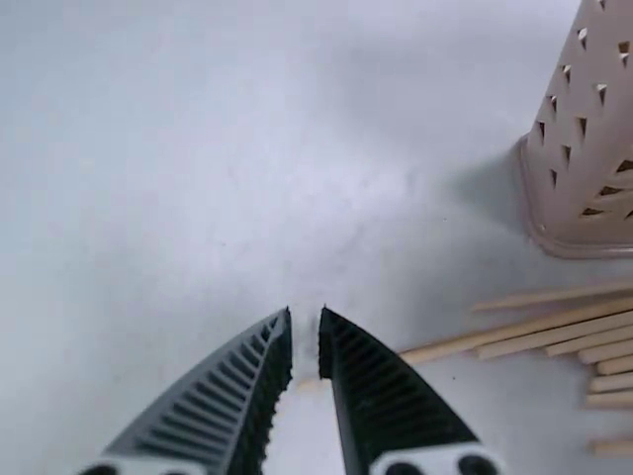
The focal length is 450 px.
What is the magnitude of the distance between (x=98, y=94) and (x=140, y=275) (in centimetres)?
13.7

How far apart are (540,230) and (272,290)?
0.409ft

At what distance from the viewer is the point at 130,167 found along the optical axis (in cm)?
25.4

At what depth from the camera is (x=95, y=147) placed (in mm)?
265

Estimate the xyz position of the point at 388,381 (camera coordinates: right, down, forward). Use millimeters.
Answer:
(16, 32, 100)

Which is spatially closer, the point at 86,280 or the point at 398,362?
the point at 398,362

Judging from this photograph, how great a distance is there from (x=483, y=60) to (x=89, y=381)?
0.866ft

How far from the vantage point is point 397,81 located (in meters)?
0.260

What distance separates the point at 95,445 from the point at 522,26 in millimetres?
313

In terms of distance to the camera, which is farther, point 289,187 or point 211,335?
point 289,187

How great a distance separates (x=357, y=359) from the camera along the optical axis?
0.110m

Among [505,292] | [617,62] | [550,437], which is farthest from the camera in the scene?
[505,292]

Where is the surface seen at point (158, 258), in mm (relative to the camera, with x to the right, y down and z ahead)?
(-80, 10, 225)

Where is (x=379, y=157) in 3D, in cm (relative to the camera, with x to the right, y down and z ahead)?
(3.3, -4.3, 23.7)

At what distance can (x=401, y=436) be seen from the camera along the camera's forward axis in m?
0.083

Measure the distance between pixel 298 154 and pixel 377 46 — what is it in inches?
3.60

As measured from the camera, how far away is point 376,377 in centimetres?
10.2

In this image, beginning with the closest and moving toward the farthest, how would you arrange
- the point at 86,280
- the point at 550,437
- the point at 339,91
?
the point at 550,437 → the point at 86,280 → the point at 339,91

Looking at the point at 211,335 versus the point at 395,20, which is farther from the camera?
the point at 395,20

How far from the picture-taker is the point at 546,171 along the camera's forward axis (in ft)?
0.630

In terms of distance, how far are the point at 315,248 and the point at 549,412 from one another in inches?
4.65

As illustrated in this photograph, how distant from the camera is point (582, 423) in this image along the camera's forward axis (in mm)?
170

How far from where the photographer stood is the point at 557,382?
177mm
